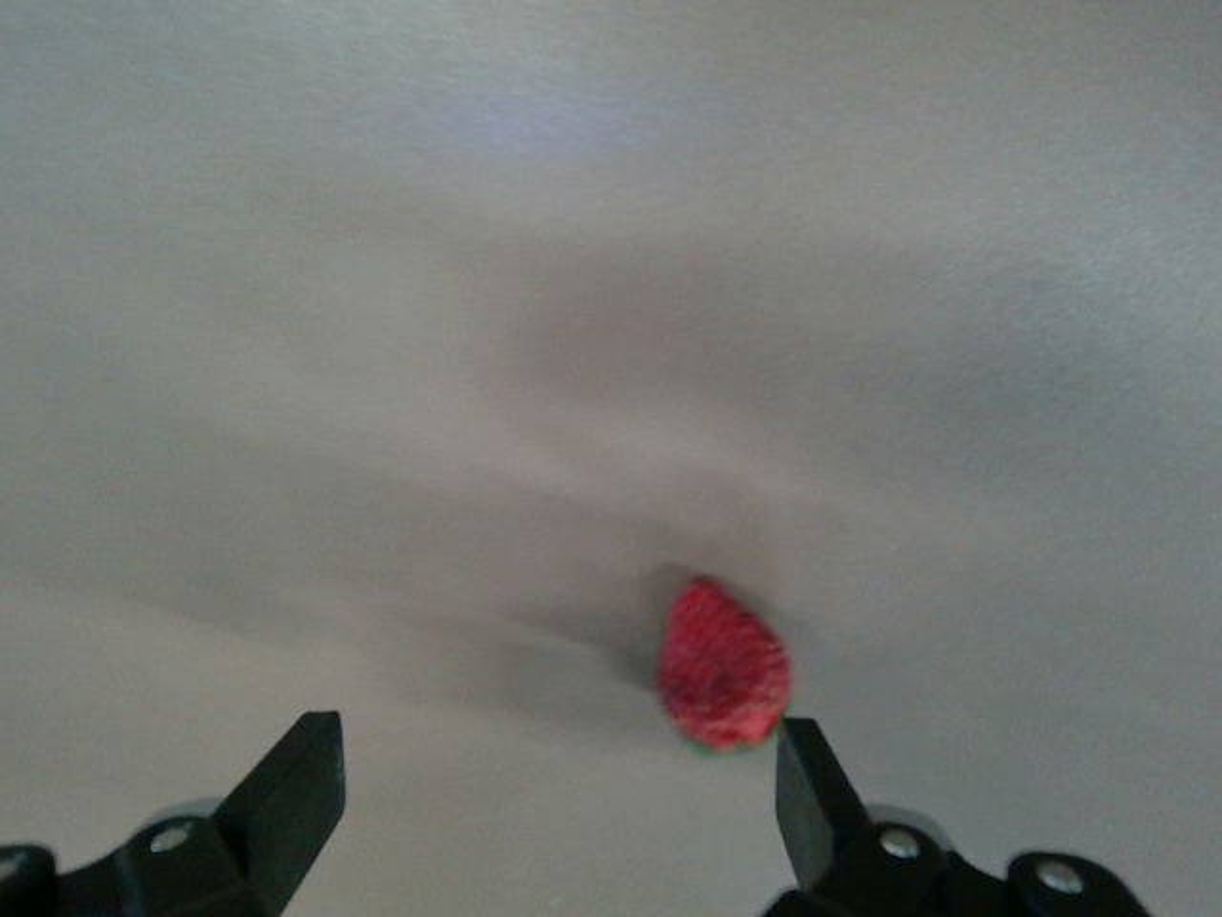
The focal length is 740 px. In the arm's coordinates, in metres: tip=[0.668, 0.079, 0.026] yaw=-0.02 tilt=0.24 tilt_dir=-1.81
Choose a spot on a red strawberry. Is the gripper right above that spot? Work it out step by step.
Red strawberry: pixel (722, 667)
Spot straight below the gripper: (578, 656)
Offset right in the picture ≈ 0.034 m
Offset up in the picture ≈ 0.014 m
Picture right, in the arm's axes = (cos(yaw), sin(yaw)) = (cos(-0.02), sin(-0.02)) = (1.000, -0.020)
Picture up, in the arm's axes = (-sin(yaw), cos(yaw)) = (0.020, 1.000)
Move = offset right × picture right + offset up × picture up = 0.034 × (1.000, -0.020) + 0.014 × (0.020, 1.000) = (0.034, 0.013) m
Goal = tip + move = (0.668, 0.079) + (0.034, 0.013) = (0.702, 0.092) m
Length of the move = √(0.034² + 0.013²) = 0.036 m
Lined up (within 0.02 m)? 0.036 ≥ 0.02, so no
